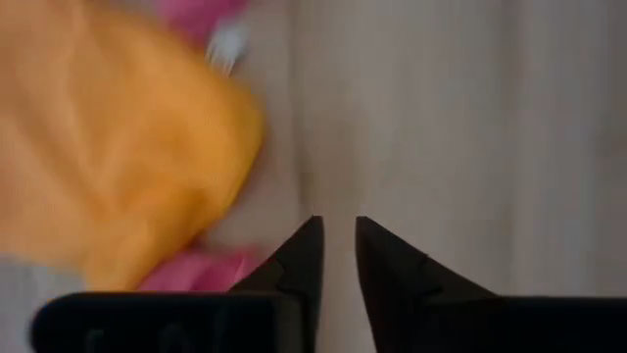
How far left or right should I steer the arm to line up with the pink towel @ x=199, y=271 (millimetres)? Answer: That's 86 millimetres to the left.
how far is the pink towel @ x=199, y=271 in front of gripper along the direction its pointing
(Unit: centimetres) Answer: 7.5 centimetres ahead.
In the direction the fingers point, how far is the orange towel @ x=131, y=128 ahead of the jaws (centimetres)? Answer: I'd say 9.3 centimetres.
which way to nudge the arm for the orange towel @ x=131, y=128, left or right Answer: Left for the orange towel @ x=131, y=128.
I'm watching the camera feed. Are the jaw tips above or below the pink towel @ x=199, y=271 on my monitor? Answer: The jaw tips appear above the pink towel @ x=199, y=271 in the image.
